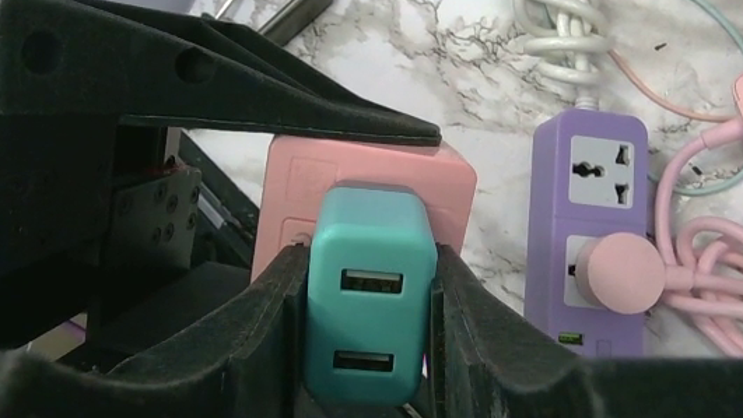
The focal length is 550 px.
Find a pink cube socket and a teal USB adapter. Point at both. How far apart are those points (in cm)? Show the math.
Pink cube socket: pixel (305, 168), depth ≈ 14.8 cm
Teal USB adapter: pixel (374, 256), depth ≈ 11.2 cm
Gap across the image ≈ 2.8 cm
Depth gap = 14.8 − 11.2 = 3.6 cm
Distance = √(gap across the image² + depth gap²) = √(2.8² + 3.6²) = 4.6 cm
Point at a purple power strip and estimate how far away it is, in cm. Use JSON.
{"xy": [589, 154], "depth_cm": 27.0}
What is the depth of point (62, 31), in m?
0.100
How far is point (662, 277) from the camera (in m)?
0.243
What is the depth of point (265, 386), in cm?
8.8
